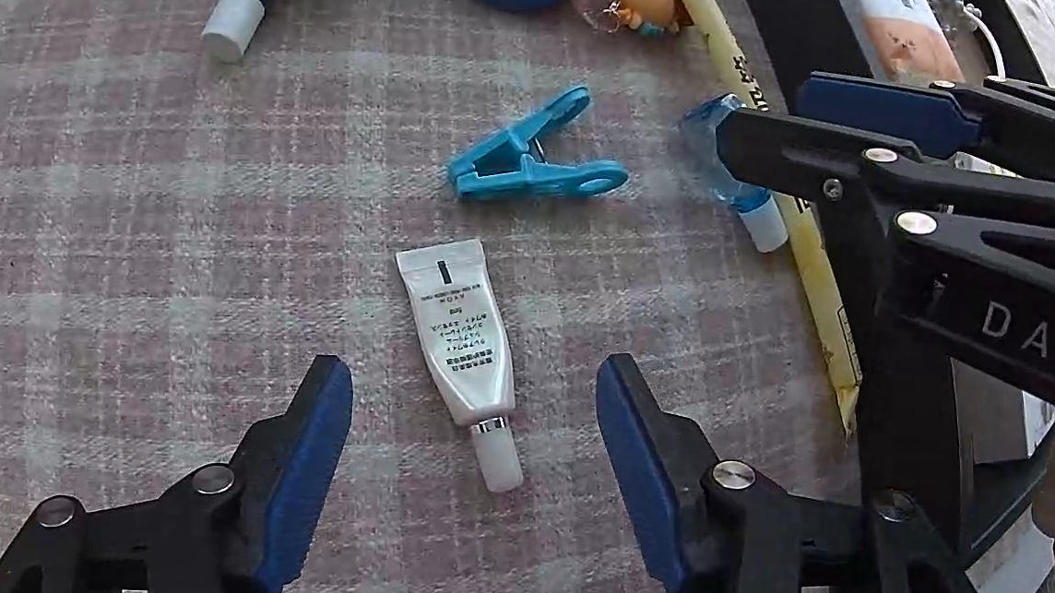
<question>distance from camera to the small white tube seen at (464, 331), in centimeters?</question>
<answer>14.6 cm</answer>
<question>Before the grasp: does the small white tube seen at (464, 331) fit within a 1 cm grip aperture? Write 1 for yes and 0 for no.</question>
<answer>0</answer>
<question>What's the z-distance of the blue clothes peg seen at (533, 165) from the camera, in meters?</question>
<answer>0.159 m</answer>
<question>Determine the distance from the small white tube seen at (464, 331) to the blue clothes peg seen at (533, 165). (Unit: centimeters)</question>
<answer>5.0 cm</answer>
